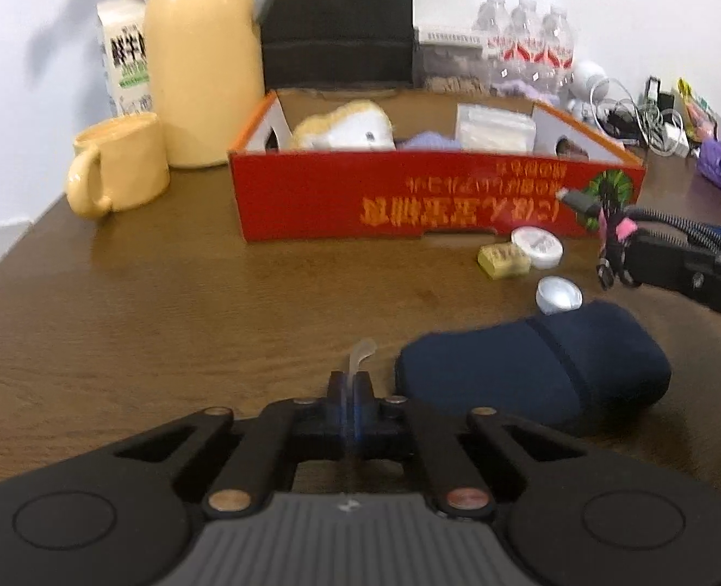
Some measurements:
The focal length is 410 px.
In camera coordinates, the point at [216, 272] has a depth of two hundred sixty-four millimetres.
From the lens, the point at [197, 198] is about three hundred fifty-nine millimetres away.
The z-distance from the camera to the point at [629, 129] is six hundred ten millimetres.
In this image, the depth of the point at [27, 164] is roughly six hundred eleven millimetres.
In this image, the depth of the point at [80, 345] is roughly two hundred six millimetres.
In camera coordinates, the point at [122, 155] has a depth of three hundred seventeen millimetres.
